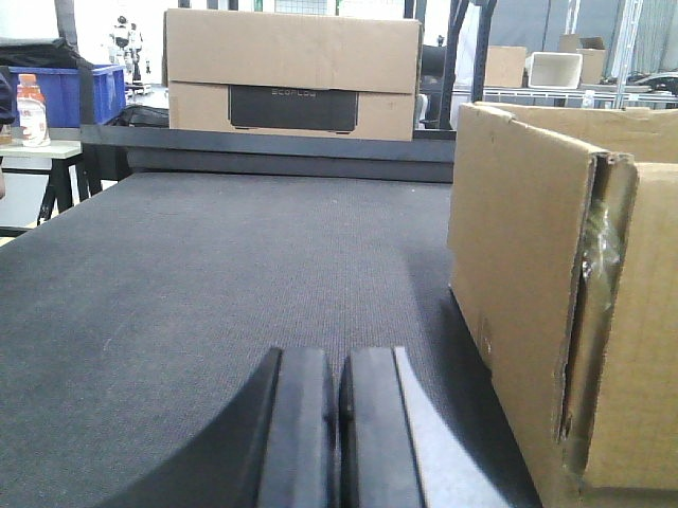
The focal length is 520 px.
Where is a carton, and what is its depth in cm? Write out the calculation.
Pixel: (260, 73)
Edge pixels: (167, 68), (418, 80)
Size in pixels = √((418 - 167)² + (80 - 68)²) = 251 px
Actual size ≈ 47.4 cm
Distance from the camera = focal length · actual size / size in pixels = 520 · 47.4 / 251 = 98.2 cm
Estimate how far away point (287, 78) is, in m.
0.989
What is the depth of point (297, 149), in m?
0.989
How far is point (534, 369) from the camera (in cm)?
27.7
